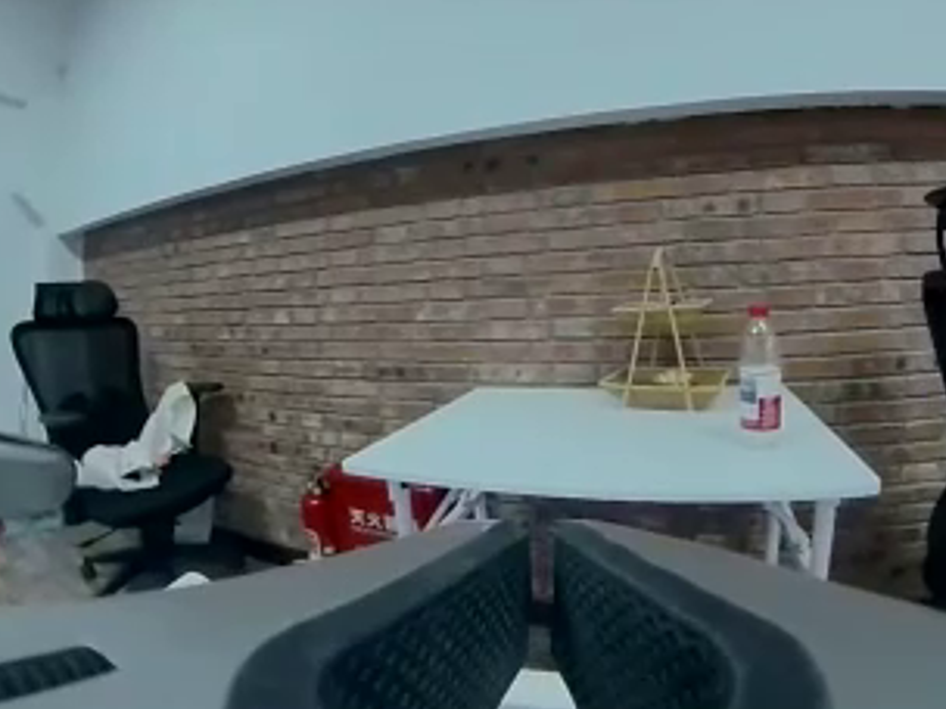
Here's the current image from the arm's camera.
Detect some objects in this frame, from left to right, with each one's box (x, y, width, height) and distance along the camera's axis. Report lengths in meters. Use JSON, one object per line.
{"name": "white cloth", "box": [75, 382, 121, 109], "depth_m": 1.465}
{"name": "red bag", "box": [302, 466, 143, 91], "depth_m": 1.212}
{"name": "gold tiered wire rack", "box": [601, 246, 133, 168], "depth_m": 1.133}
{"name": "clear plastic bottle", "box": [738, 305, 46, 137], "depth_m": 0.657}

